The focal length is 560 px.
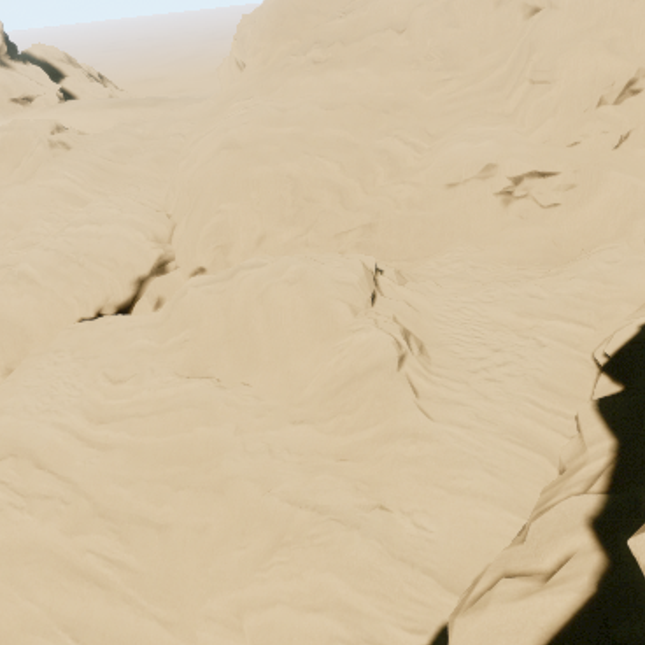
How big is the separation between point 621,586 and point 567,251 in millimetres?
17224

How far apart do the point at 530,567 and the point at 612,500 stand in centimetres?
125

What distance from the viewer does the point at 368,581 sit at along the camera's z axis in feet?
42.1

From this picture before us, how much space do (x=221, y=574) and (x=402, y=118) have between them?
18.2 m

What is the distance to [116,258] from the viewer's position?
964 inches

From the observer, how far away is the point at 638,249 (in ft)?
65.8

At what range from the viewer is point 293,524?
47.1 feet

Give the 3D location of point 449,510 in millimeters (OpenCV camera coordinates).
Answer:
(2603, 3925, 13630)

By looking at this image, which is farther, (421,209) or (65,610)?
(421,209)

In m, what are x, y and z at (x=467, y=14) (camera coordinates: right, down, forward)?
(6.15, -13.15, 23.34)

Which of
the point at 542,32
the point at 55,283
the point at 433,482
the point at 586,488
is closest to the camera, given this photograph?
the point at 586,488

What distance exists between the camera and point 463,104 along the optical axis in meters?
23.1

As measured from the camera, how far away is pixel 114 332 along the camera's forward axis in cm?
2190

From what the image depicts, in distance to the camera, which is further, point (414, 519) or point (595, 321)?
point (595, 321)

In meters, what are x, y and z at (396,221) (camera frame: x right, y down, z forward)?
(2.90, -4.16, 22.99)

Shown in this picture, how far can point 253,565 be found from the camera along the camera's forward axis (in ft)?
49.3

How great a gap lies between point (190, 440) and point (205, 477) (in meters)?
1.28

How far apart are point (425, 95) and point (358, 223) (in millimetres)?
6495

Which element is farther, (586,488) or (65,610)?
(65,610)

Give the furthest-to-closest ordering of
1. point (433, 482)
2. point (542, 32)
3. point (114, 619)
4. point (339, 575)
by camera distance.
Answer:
1. point (542, 32)
2. point (114, 619)
3. point (433, 482)
4. point (339, 575)

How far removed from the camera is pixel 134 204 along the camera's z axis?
27.9m

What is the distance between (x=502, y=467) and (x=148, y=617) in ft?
34.7

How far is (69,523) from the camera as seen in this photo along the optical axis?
17.9 meters
